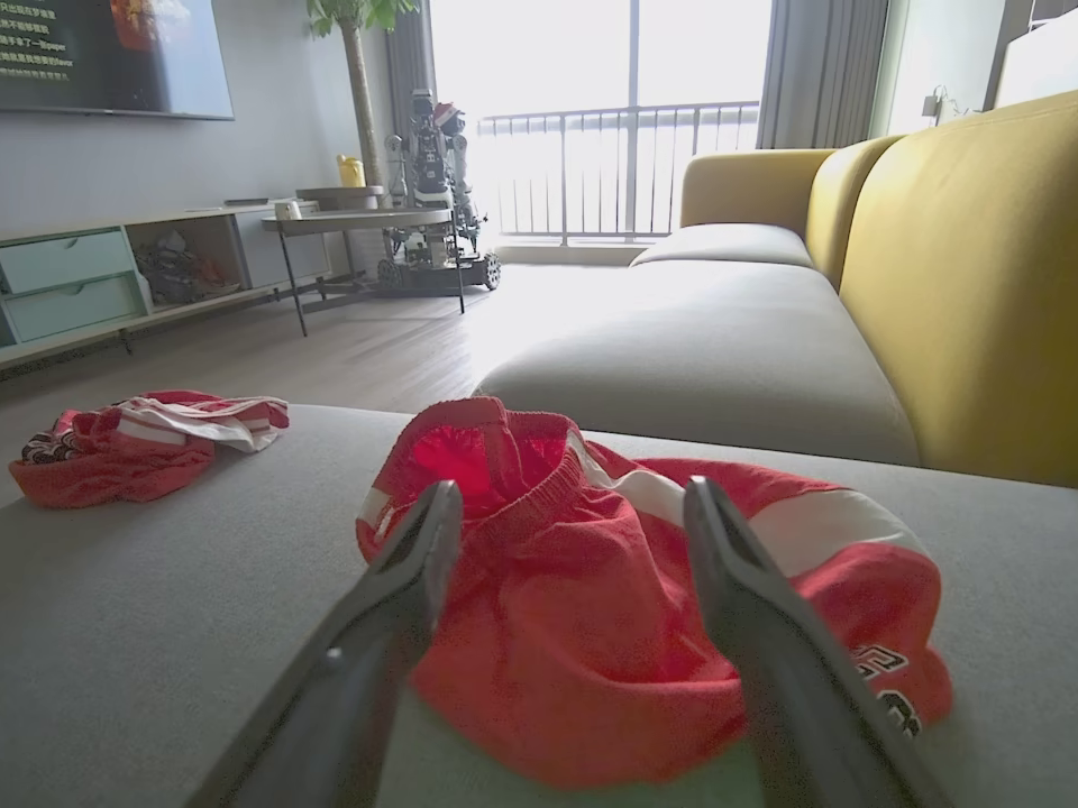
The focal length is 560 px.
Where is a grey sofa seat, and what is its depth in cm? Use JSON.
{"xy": [738, 366], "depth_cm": 69.8}
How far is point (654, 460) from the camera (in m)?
0.347
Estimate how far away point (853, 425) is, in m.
0.596
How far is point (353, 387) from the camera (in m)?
1.695
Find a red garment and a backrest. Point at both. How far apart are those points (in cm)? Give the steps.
Red garment: pixel (129, 450), depth ≈ 41.0 cm
Backrest: pixel (1062, 282), depth ≈ 42.8 cm
Offset in the image plane ≈ 73.3 cm
Depth offset = 42.8 − 41.0 = 1.8 cm
Distance = √(offset in the image plane² + depth offset²) = √(73.3² + 1.8²) = 73.3 cm
